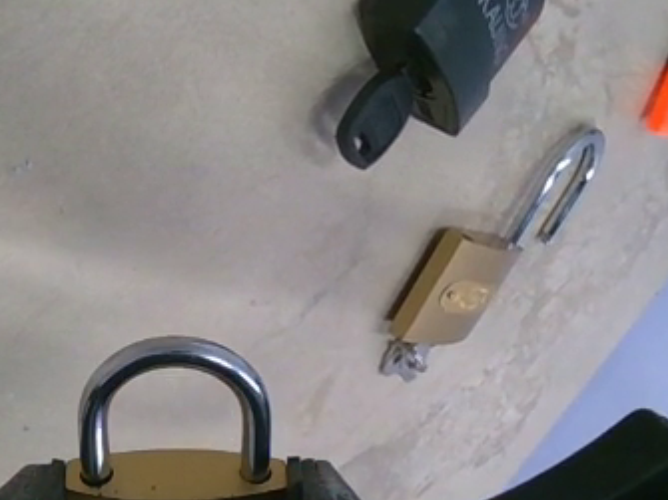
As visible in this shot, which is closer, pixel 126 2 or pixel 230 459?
pixel 230 459

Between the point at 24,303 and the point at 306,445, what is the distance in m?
0.20

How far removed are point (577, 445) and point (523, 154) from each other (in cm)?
40.0

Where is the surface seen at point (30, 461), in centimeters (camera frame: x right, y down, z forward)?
(-9.5, 6.6, 25.4)

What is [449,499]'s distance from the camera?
616 mm

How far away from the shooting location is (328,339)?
1.151ft

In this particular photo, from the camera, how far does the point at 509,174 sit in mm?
386

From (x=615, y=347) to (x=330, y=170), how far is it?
1.644 feet

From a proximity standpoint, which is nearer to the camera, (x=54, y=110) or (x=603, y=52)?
(x=54, y=110)

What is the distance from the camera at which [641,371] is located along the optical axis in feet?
2.33

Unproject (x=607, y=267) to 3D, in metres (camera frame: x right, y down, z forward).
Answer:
(0.169, 0.013, 0.563)

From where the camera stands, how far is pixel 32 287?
0.22 m

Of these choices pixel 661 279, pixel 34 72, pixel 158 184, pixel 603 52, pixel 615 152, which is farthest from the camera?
pixel 661 279

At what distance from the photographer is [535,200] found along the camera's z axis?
40.1cm

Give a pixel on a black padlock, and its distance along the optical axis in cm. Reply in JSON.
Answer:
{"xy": [457, 18], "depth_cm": 24.6}

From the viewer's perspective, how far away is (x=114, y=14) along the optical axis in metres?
0.19

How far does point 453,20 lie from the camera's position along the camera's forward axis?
24.6 cm

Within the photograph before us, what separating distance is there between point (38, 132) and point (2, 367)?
0.230 ft
